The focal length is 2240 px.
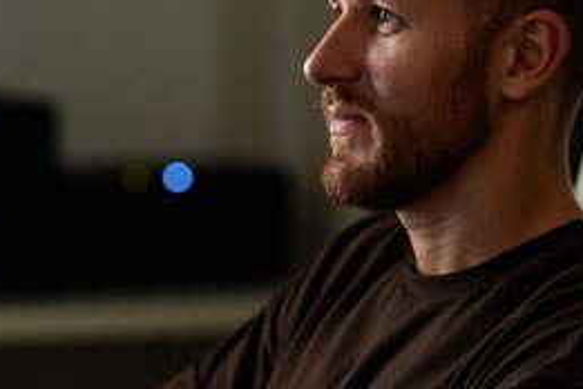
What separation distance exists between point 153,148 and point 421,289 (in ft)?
8.68

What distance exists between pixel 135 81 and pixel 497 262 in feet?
8.94

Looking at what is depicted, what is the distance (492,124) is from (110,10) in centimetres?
268

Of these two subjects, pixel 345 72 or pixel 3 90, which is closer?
pixel 345 72

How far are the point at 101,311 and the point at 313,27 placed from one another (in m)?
0.81

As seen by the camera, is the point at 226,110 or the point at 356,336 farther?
the point at 226,110

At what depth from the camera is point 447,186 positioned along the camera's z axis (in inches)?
68.2

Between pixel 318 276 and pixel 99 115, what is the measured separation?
8.01ft

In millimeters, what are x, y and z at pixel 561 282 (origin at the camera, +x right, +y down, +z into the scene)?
(190, 62, 1592)

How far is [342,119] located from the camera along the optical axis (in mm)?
1762

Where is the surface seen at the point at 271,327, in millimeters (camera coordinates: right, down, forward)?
(-18, 117, 1980)

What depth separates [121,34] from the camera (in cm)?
436

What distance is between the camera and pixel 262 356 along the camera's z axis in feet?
6.47

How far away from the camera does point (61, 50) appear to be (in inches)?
170

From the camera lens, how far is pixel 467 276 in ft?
5.62

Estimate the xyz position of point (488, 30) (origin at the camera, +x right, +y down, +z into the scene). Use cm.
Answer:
(15, -12, 172)

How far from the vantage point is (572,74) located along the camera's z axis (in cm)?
175

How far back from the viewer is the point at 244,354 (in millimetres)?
1985

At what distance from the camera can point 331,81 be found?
5.70ft

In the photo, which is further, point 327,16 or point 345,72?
point 327,16

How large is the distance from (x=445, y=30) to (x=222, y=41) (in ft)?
8.85
